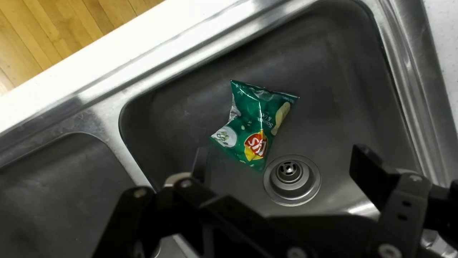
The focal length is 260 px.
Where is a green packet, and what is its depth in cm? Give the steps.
Location: (255, 121)
Edge pixels: (231, 155), (264, 88)
Size in the image = sqrt((264 - 231)^2 + (155 - 88)^2) = 75 px
Real size ≈ 12.1 cm
Depth = focal length * real size / size in the image = 260 * 12.1 / 75 = 41.9 cm
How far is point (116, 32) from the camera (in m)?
0.316
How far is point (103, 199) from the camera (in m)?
0.554
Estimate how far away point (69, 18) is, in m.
1.144
